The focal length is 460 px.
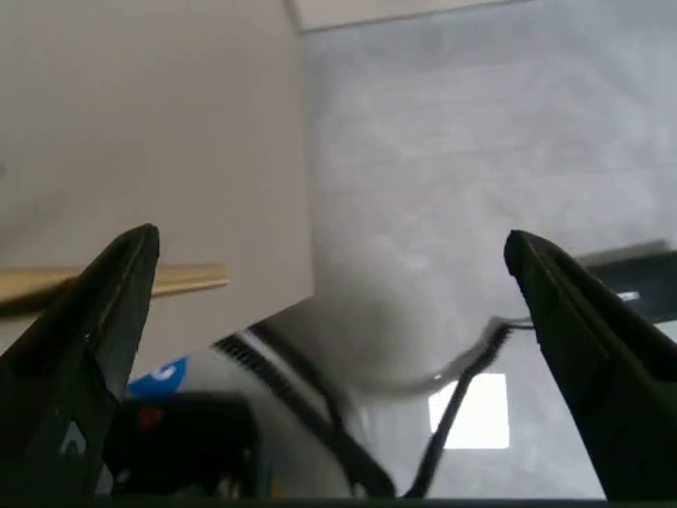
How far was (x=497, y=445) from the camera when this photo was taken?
0.738 m

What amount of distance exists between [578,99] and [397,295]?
411 millimetres

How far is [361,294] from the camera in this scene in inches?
30.01

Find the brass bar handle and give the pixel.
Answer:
[35,288]

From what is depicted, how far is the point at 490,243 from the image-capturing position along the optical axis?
0.746 meters

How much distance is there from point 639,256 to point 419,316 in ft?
1.122

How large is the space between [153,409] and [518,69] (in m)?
0.725

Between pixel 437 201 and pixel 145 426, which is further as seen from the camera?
pixel 437 201

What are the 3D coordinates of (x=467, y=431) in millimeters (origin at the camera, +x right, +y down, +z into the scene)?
(201, 279, 742)

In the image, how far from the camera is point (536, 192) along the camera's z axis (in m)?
0.750

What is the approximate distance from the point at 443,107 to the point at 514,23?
0.551ft

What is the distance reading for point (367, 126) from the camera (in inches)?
29.82

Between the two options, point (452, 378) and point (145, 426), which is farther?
point (452, 378)

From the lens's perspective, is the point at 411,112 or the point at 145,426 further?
the point at 411,112

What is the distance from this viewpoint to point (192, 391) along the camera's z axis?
1.876ft

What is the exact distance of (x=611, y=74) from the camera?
732 millimetres

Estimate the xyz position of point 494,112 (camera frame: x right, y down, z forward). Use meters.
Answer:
(0.242, -0.222, 0.743)

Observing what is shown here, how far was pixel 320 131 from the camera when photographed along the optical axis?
2.506 feet
